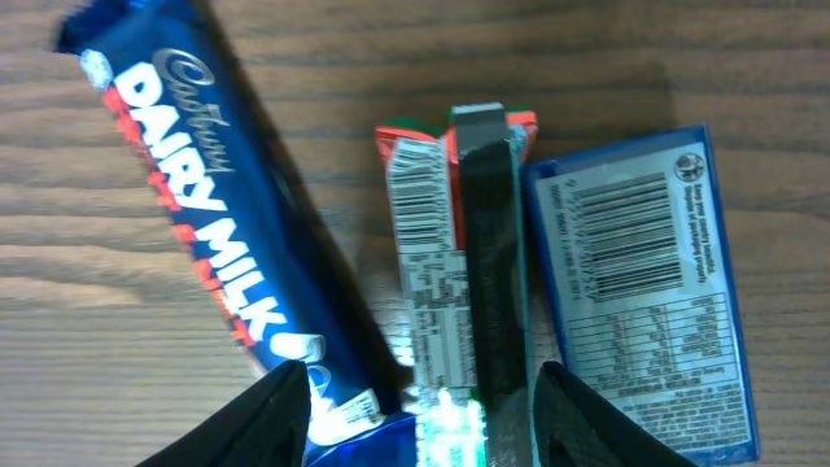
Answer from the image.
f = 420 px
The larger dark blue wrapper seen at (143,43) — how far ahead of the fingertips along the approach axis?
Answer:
~3.9 centimeters.
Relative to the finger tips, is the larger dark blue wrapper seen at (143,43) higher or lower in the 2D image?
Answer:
Higher.
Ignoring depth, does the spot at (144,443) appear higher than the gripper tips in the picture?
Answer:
No.
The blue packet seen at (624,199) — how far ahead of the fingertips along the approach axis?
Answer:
~1.3 centimeters.
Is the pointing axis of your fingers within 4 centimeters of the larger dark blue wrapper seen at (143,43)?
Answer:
No.
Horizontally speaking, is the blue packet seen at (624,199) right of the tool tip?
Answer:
Yes.
